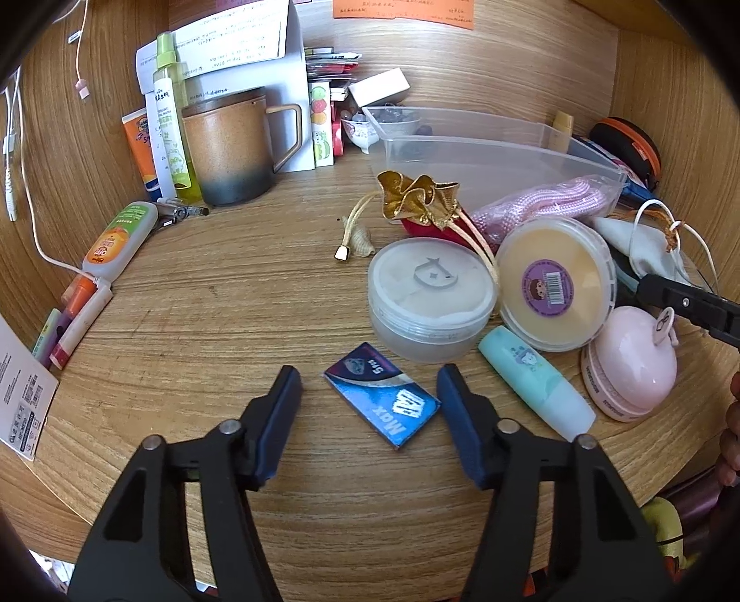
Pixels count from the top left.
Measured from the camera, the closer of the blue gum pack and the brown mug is the blue gum pack.
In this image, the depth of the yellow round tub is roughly 4.6 inches.
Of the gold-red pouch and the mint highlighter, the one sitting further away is the gold-red pouch.
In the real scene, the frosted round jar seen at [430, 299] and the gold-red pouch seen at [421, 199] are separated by 2.0 inches, point to point.
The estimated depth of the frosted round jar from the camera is 4.9 inches.
